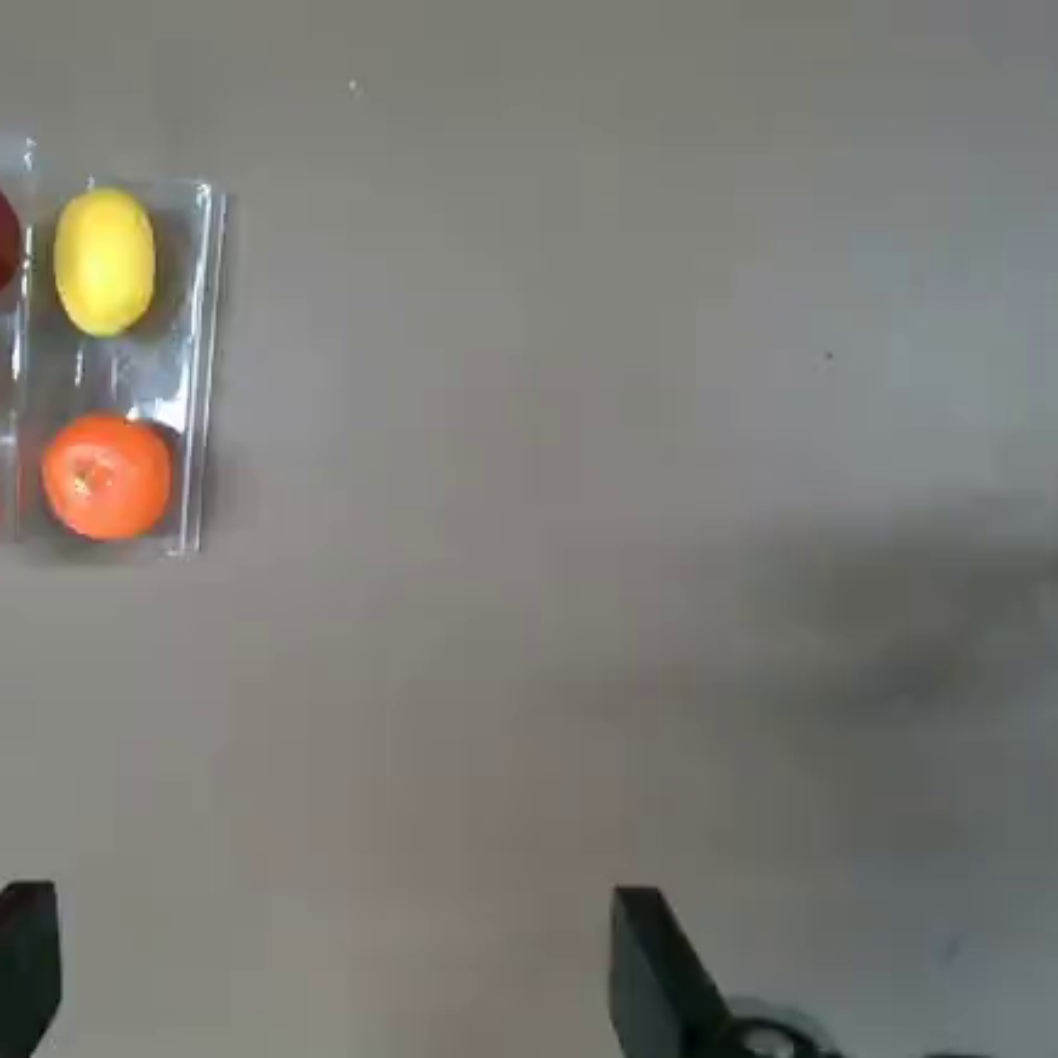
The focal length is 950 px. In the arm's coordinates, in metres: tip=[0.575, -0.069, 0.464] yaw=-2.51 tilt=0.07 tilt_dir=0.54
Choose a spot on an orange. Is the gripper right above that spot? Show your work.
Orange: pixel (107, 462)
Spot straight below the gripper: (442, 587)
Error right in the image ≈ -0.191 m
Error up in the image ≈ 0.081 m
Image right, in the arm's axes = (cos(yaw), sin(yaw)) = (cos(-2.51), sin(-2.51)) = (-0.807, -0.590)
Image up, in the arm's axes = (-sin(yaw), cos(yaw)) = (0.590, -0.807)
Move = error right × image right + error up × image up = -0.191 × (-0.807, -0.590) + 0.081 × (0.590, -0.807) = (0.202, 0.047) m
Goal = tip + move = (0.575, -0.069) + (0.202, 0.047) = (0.777, -0.022) m
Length of the move = √(0.202² + 0.047²) = 0.207 m
Lined up (within 0.02 m)? 0.207 ≥ 0.02, so no
